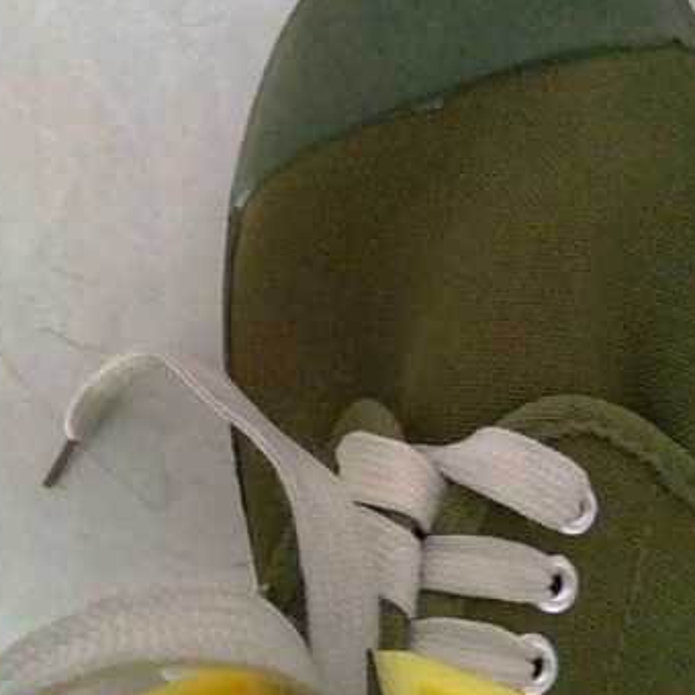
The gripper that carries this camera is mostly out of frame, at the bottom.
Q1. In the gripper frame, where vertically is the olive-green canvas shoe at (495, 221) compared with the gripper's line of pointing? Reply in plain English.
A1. In the wrist camera image, the vertical offset of the olive-green canvas shoe from the gripper's pointing line is 39 mm up.

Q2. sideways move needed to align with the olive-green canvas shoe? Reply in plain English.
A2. The side-to-side move that centers the gripper on the olive-green canvas shoe is 27 mm right.

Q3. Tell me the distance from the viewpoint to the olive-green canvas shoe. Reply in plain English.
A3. From where the picture was taken, the olive-green canvas shoe is about 131 mm away.

